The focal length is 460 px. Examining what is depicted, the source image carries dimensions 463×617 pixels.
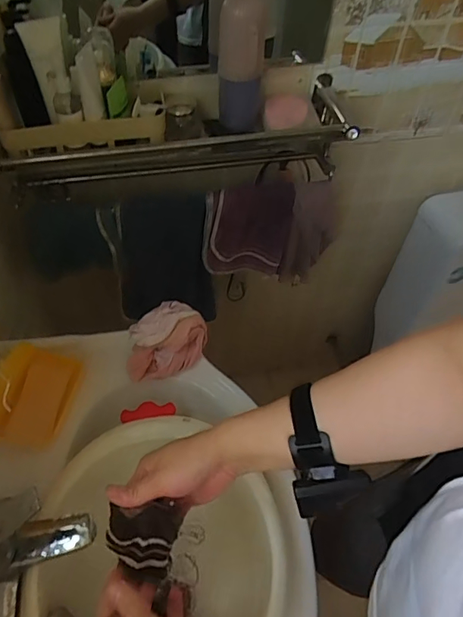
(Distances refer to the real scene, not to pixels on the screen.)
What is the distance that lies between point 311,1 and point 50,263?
2.065ft

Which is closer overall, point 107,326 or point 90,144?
point 90,144

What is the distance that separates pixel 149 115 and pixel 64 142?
5.44 inches

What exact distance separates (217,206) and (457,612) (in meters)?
0.615

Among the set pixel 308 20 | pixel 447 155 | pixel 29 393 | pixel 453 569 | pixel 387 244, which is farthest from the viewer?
pixel 387 244

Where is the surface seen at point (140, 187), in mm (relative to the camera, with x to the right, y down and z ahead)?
(-166, -221, 814)

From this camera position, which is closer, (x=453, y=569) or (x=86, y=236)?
(x=453, y=569)

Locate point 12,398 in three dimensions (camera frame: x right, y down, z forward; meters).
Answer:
(-0.303, 0.124, 0.625)

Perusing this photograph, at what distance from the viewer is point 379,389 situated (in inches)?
15.68

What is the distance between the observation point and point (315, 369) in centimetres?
149.7

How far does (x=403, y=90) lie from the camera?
820mm

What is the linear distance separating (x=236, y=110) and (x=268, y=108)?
58 mm

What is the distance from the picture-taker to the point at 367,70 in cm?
78.1

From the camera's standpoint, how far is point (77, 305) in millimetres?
1027

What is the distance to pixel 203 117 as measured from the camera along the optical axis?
30.81 inches

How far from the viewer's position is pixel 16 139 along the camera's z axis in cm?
64.5

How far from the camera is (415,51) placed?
0.775 meters

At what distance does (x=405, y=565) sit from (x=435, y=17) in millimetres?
780

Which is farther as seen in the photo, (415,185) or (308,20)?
(415,185)

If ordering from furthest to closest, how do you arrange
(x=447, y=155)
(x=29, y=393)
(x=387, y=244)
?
(x=387, y=244) → (x=447, y=155) → (x=29, y=393)

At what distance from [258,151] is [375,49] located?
0.255m

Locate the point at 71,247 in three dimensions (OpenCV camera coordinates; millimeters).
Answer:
(-302, -115, 840)

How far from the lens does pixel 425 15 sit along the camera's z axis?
73.0 centimetres
